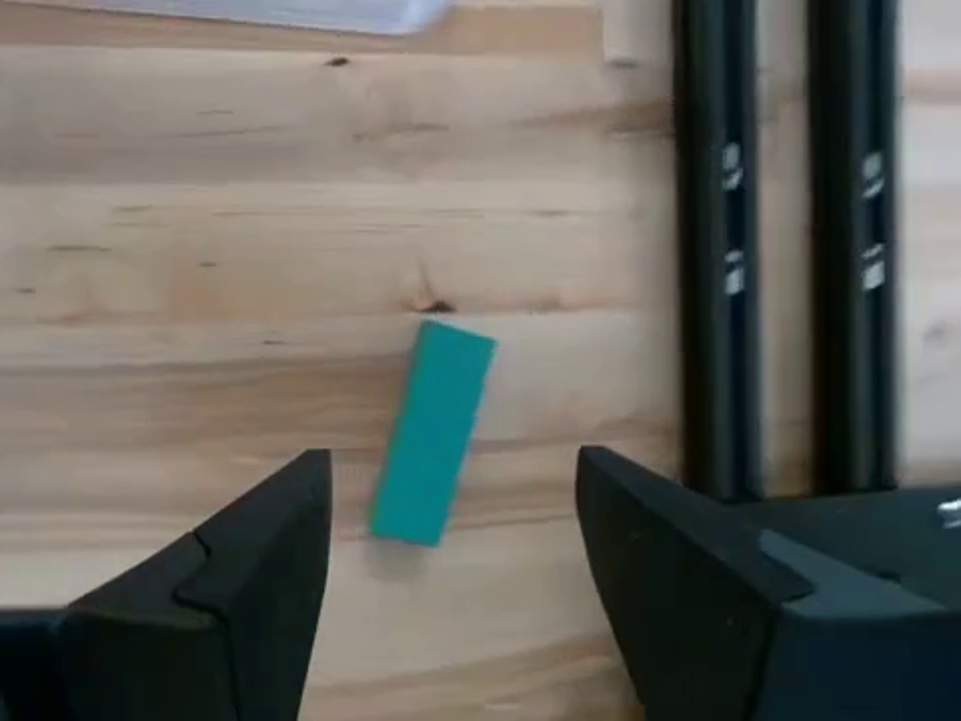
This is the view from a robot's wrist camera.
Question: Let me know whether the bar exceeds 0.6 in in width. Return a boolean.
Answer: True

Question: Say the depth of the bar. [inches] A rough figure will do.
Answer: Around 8 in.

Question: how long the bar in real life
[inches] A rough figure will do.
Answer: Around 3 in.

